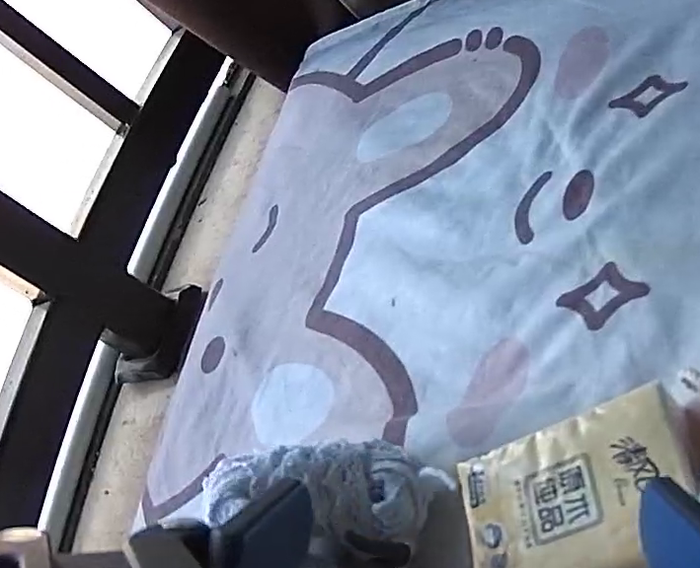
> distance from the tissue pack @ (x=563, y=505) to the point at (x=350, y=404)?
approximately 13.9cm
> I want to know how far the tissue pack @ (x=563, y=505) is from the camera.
approximately 20.0cm
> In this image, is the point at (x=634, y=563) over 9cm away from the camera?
yes
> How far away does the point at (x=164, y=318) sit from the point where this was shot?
approximately 59.0cm
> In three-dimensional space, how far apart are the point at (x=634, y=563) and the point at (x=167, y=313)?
approximately 47.5cm
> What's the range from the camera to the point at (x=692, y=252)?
approximately 24.0cm
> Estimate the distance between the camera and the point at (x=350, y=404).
approximately 32.5cm
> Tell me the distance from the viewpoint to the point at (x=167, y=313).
approximately 59.2cm
